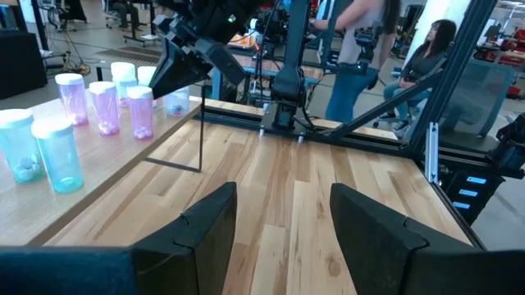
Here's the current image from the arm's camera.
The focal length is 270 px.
Input: Along the approach vector, what's the offset from the TCP to the bottle at (x=19, y=144) in cm? Don't use digits.
Output: Eleven centimetres.
Input: If you want to line up with the white cap at (x=66, y=79), is it a left or a right move?
Output: Left.
Input: Is the tool tip left of the bottle at (x=19, y=144)?
Output: No.
Input: Project the fingertip-to-white cap at (x=66, y=79) vector onto the approach axis: how long is it in cm? Don't use digits.
Output: Twenty-two centimetres.
Input: need the TCP aimed at the white cap at (x=66, y=79), camera frame up or down?
Output: Up.
